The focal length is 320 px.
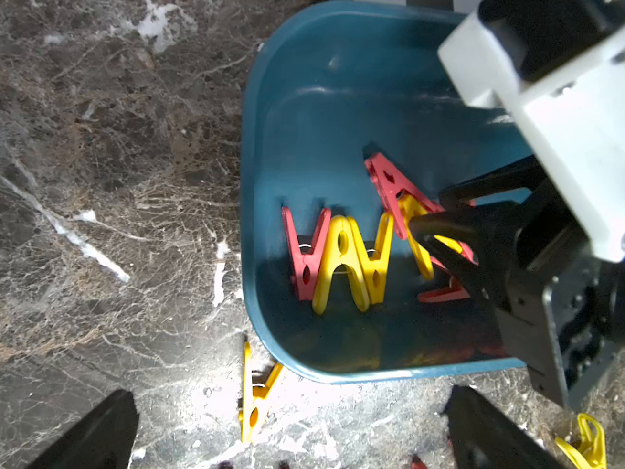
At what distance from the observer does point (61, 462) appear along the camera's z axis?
65 mm

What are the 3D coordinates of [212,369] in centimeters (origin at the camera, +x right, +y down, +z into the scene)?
(-6.5, 8.0, 20.4)

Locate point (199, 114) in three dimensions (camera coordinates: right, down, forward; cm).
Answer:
(-7.0, -6.9, 18.8)

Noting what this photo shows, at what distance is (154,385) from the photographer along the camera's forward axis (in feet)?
0.640

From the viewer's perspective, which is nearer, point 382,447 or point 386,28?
point 386,28

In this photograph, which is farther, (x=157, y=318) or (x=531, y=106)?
(x=157, y=318)

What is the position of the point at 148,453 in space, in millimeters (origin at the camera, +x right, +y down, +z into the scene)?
(-103, 127, 198)

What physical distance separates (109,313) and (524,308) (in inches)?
8.14

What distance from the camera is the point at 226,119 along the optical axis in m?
0.193

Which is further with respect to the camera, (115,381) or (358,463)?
(358,463)

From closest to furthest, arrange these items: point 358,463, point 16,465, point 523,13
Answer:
1. point 523,13
2. point 16,465
3. point 358,463

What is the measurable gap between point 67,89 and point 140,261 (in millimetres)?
99

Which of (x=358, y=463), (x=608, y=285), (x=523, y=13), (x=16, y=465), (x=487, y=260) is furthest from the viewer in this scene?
(x=358, y=463)

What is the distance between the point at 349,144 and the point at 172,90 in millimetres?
114

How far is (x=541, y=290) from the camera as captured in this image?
0.113m

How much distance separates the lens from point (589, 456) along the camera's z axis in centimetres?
28.5

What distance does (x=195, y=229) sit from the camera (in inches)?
7.62

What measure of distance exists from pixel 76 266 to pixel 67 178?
0.048m

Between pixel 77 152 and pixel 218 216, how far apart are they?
3.39 inches

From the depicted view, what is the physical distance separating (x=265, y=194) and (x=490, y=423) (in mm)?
152

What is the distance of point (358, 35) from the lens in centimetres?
15.5

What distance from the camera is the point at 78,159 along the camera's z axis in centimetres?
17.2

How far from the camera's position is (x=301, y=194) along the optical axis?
0.206m
